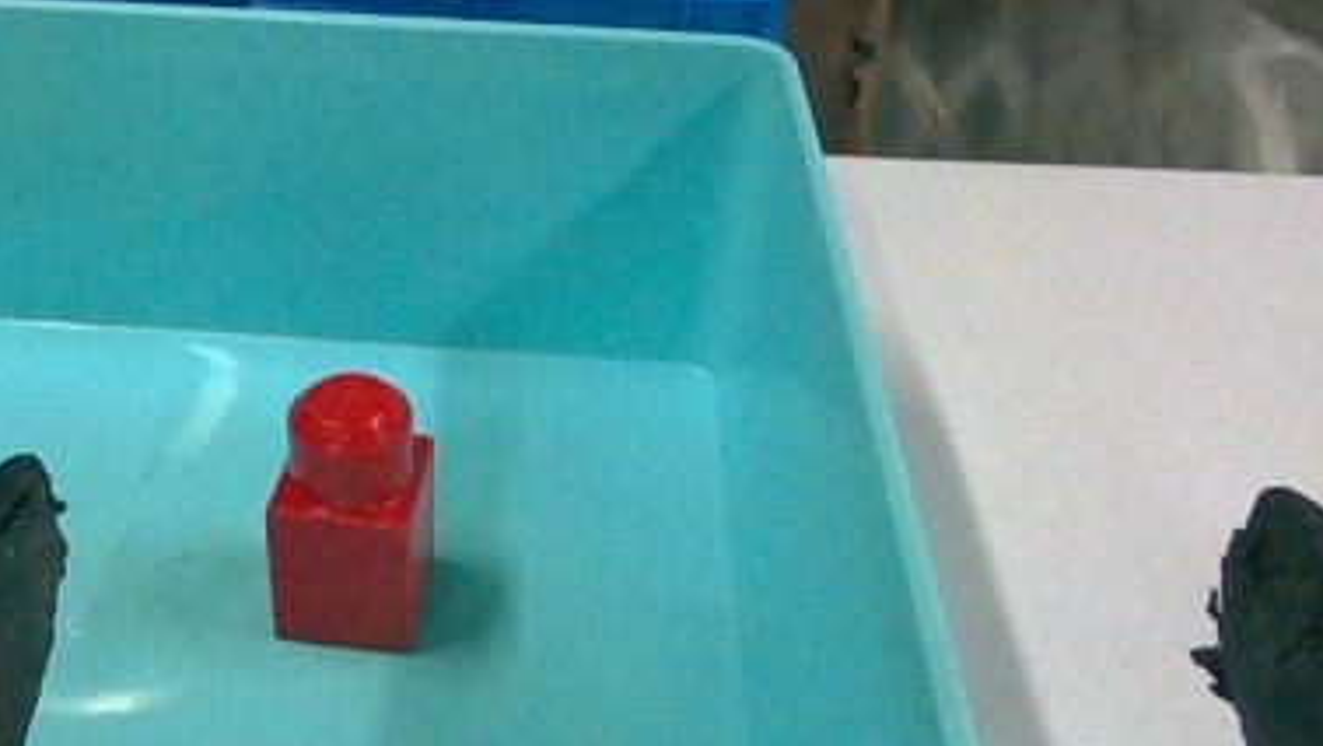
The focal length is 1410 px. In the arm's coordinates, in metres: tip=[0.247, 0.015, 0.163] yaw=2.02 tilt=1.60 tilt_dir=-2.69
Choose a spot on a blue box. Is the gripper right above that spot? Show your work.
Blue box: at (873, 481)
Spot straight below the gripper: below the image
Error right in the image ≈ 0.048 m
Error up in the image ≈ 0.097 m
Image right, in the arm's axes = (cos(yaw), sin(yaw)) = (cos(2.02), sin(2.02)) = (-0.434, 0.901)
Image up, in the arm's axes = (-sin(yaw), cos(yaw)) = (-0.901, -0.434)
Move = error right × image right + error up × image up = 0.048 × (-0.434, 0.901) + 0.097 × (-0.901, -0.434) = (-0.108, 0.001) m
Target = tip + move = (0.247, 0.015) + (-0.108, 0.001) = (0.139, 0.016) m
Distance to move = √((-0.108)² + 0.001²) = 0.108 m
Lined up (within 0.02 m)? 0.108 ≥ 0.02, so no
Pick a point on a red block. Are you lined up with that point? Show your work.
Red block: at (355, 516)
Spot straight below the gripper: below the image
Error right in the image ≈ -0.042 m
Error up in the image ≈ 0.143 m
Image right, in the arm's axes = (cos(yaw), sin(yaw)) = (cos(2.02), sin(2.02)) = (-0.434, 0.901)
Image up, in the arm's axes = (-sin(yaw), cos(yaw)) = (-0.901, -0.434)
Move = error right × image right + error up × image up = -0.042 × (-0.434, 0.901) + 0.143 × (-0.901, -0.434) = (-0.111, -0.100) m
Target = tip + move = (0.247, 0.015) + (-0.111, -0.100) = (0.136, -0.085) m
Distance to move = √((-0.111)² + (-0.100)²) = 0.149 m
Lined up (within 0.02 m)? 0.149 ≥ 0.02, so no
